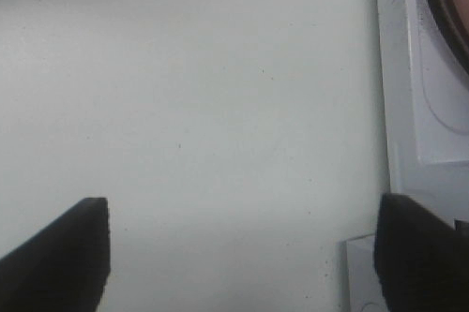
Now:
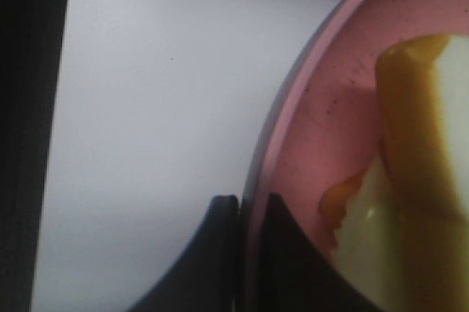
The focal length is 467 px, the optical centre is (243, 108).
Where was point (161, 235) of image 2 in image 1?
out of view
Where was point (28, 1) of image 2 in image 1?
out of view
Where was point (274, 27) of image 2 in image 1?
out of view
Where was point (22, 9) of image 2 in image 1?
out of view
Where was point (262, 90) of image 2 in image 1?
out of view
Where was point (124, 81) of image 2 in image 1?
out of view
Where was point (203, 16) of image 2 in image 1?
out of view
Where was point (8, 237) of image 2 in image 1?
out of view
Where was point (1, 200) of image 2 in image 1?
out of view
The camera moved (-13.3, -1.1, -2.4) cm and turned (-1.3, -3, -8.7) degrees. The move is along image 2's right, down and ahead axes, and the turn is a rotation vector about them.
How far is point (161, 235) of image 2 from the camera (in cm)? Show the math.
Same point in image 1: out of view, so can't triangulate
Depth by eye ≈ 26.4 cm
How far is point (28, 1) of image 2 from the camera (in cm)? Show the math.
Same point in image 1: out of view, so can't triangulate
Depth by eye ≈ 92.7 cm
